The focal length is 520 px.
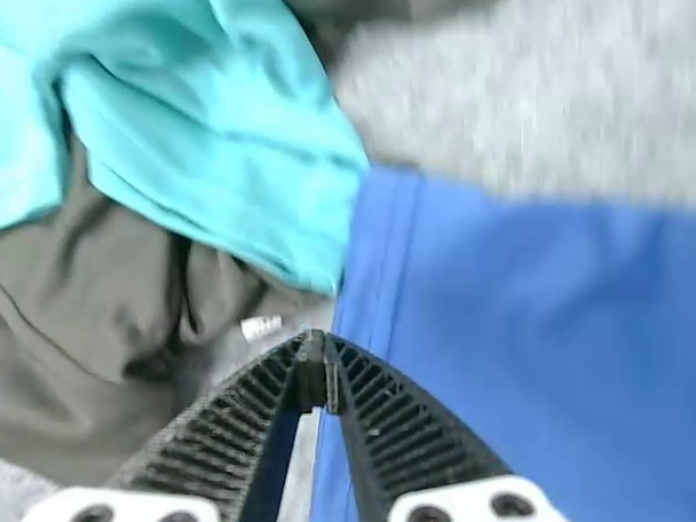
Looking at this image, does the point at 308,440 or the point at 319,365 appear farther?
the point at 308,440

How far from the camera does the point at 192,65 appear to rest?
0.571 feet

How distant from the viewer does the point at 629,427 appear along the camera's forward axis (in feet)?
0.562

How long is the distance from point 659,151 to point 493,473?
0.505 feet

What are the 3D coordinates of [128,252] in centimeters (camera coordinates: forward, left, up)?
(16.5, 6.9, 0.3)

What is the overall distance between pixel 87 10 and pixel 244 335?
11.3cm

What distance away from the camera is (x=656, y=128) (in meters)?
0.187

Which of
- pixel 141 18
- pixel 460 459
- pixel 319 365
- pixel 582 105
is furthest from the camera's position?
pixel 582 105

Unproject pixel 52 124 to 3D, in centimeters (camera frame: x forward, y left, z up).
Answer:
(16.2, 9.3, 4.3)

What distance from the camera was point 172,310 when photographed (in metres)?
0.166

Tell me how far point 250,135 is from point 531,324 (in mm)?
115

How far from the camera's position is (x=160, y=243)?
0.166m

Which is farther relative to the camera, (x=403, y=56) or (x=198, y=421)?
(x=403, y=56)

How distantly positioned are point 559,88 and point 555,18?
2.6 cm

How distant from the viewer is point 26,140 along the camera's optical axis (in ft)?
0.533

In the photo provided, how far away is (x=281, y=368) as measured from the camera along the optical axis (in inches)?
4.39

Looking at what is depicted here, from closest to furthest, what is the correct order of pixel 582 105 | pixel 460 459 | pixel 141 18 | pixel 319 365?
1. pixel 460 459
2. pixel 319 365
3. pixel 141 18
4. pixel 582 105

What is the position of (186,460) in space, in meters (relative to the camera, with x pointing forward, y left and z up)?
(0.084, 0.026, -0.032)

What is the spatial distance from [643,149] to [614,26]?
0.047 metres

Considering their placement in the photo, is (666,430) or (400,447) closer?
(400,447)

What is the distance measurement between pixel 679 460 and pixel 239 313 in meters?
0.149

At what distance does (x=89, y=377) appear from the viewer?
0.157 meters

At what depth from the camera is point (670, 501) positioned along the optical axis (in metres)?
0.167
